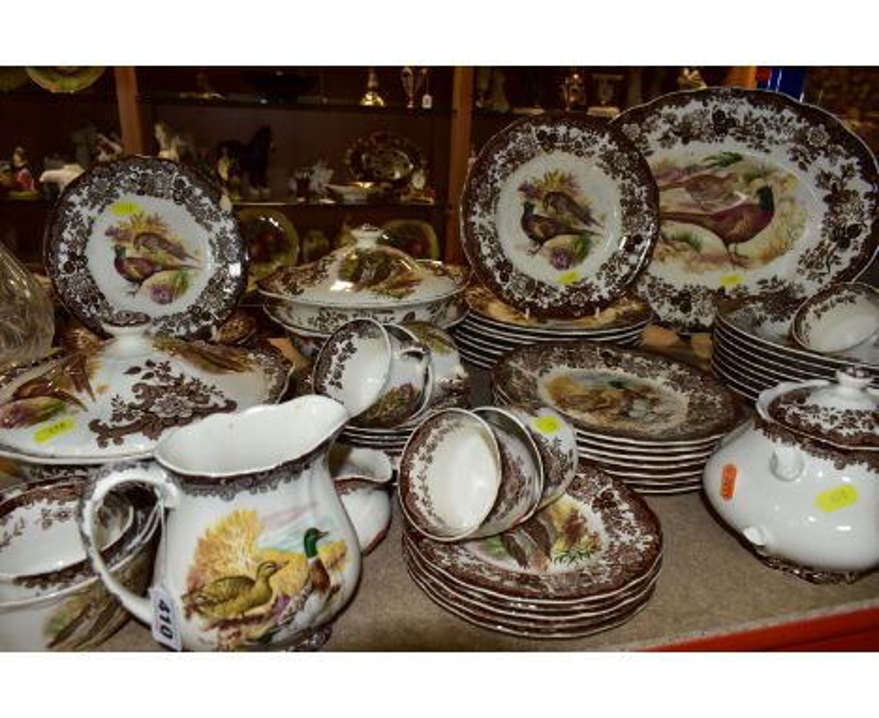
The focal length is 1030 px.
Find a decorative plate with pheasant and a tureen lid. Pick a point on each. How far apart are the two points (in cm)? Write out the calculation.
Decorative plate with pheasant: at (558, 215), depth ≈ 104.0 cm
Tureen lid: at (363, 277), depth ≈ 93.3 cm
Difference across the image ≈ 20.3 cm
Depth difference = 104.0 - 93.3 = 10.7 cm
Distance = sqrt(difference across the image^2 + depth difference^2) = sqrt(20.3^2 + 10.7^2) = 22.9 cm
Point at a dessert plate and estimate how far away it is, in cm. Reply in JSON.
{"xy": [618, 391], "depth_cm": 94.1}
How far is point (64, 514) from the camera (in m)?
0.772
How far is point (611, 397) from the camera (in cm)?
93.0
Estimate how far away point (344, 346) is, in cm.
85.8
